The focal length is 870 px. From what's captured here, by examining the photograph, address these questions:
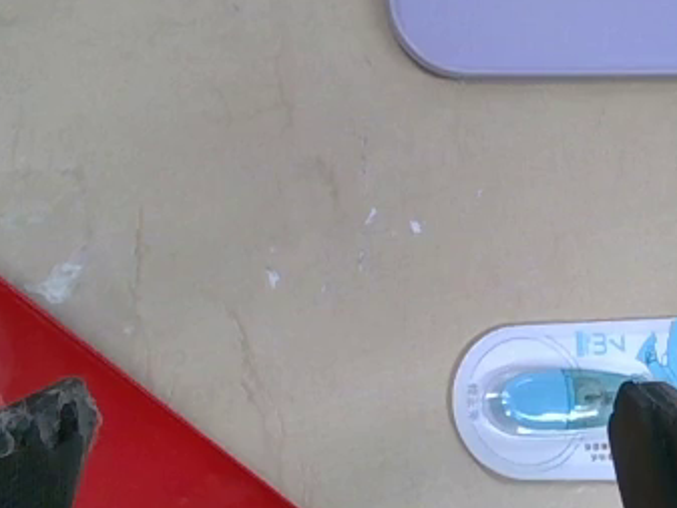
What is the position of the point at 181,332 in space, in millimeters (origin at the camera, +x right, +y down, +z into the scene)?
(-65, 33, 369)

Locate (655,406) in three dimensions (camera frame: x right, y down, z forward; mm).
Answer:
(50, 24, 131)

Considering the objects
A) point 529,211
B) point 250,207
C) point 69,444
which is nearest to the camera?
point 69,444

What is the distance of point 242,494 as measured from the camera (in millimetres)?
358

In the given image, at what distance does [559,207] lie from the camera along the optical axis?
0.421 metres

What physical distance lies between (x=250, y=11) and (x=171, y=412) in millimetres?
189

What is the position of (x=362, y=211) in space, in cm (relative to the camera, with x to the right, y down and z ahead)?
(1.2, -1.9, 39.9)

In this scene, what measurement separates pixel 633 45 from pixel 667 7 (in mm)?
36

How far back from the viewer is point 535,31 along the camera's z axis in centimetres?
44.0

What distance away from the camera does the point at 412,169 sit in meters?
0.409

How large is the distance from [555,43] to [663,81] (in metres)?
0.066

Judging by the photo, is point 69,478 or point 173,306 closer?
point 69,478

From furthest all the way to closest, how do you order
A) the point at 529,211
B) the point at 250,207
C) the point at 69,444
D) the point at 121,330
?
1. the point at 529,211
2. the point at 250,207
3. the point at 121,330
4. the point at 69,444

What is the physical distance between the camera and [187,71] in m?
0.398

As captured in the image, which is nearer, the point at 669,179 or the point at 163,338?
the point at 163,338

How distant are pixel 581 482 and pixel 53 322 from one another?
0.241 metres

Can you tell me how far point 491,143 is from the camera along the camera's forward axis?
421mm

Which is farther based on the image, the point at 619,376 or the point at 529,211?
the point at 529,211

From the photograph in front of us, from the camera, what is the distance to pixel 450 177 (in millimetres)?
412

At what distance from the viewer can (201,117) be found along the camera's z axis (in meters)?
0.394

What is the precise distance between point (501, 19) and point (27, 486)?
0.370m

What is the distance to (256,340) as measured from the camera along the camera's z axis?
37.5 centimetres

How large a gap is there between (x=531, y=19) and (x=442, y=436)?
0.219 m
